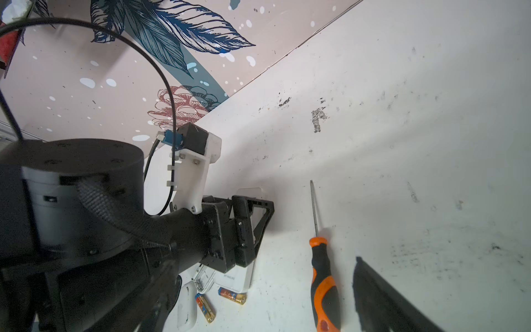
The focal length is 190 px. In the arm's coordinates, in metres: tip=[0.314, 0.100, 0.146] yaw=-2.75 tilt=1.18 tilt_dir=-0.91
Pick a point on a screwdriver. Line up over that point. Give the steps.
Screwdriver: pixel (323, 291)
Spot straight below the gripper: (331, 287)
Offset right in the image ~ -0.007 m
Offset up in the image ~ -0.004 m
Image right, in the arm's axes = (cos(yaw), sin(yaw)) = (cos(-2.75), sin(-2.75)) = (-0.924, -0.382)
Image up, in the arm's axes = (-sin(yaw), cos(yaw)) = (0.382, -0.924)
Move = offset right * image right + offset up * image up = -0.007 * (-0.924, -0.382) + (-0.004) * (0.382, -0.924) = (0.005, 0.006) m
Target = tip + move = (0.314, 0.100) + (0.005, 0.006) = (0.319, 0.106) m
Length of the move = sqrt(0.005**2 + 0.006**2) = 0.008 m
Lined up already (within 0.02 m)? 0.008 < 0.02, so yes
